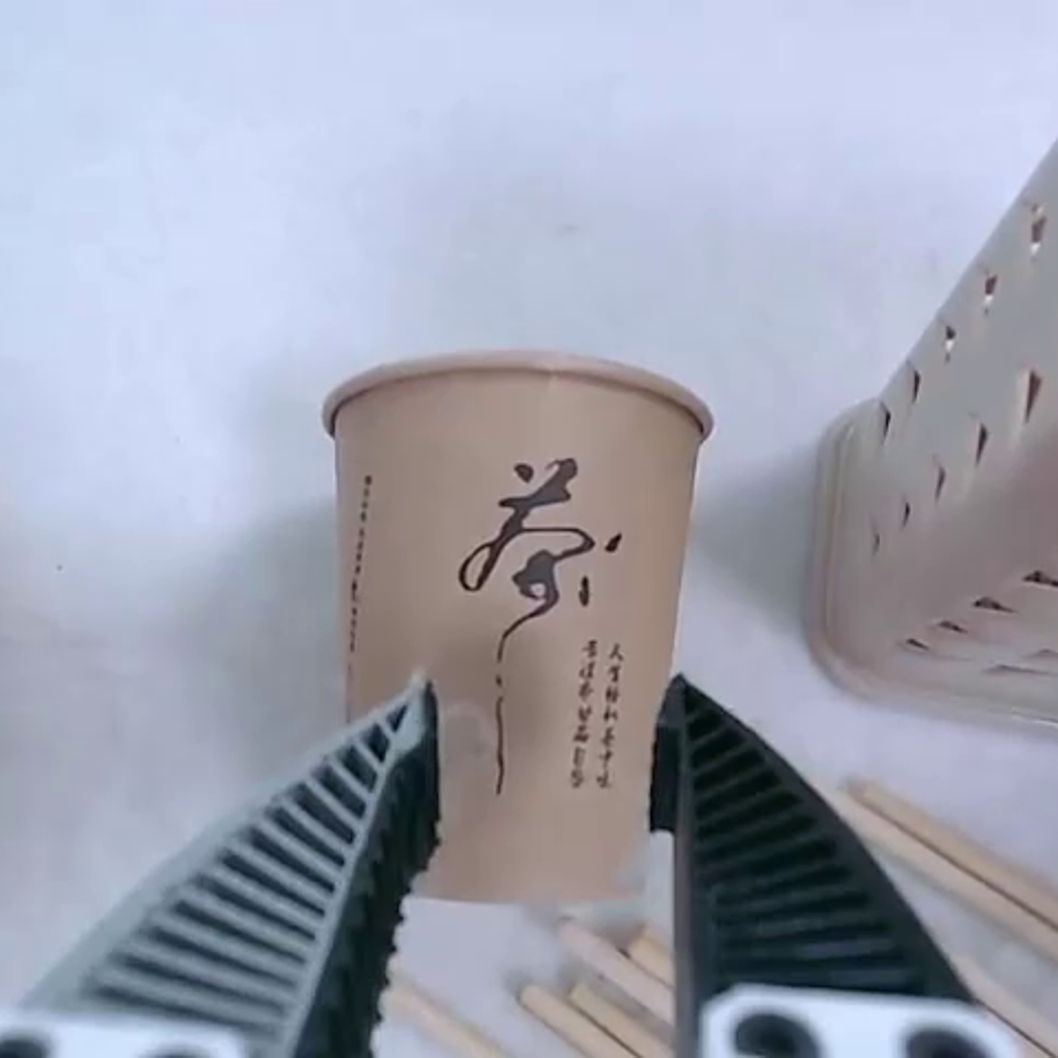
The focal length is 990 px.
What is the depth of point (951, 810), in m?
0.207
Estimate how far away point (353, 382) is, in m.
0.169
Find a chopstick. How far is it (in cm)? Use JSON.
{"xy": [968, 854], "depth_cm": 20.3}
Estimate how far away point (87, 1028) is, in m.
0.075
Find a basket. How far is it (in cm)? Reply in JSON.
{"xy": [1003, 571], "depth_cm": 14.5}
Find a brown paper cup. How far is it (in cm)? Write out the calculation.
Location: (519, 483)
Endpoints: (516, 355), (516, 900)
Size in pixels = 900 − 355 = 545 px
Physical size ≈ 8.3 cm
Depth = focal length × physical size ÷ size in pixels = 990 × 8.3 ÷ 545 = 15.1 cm
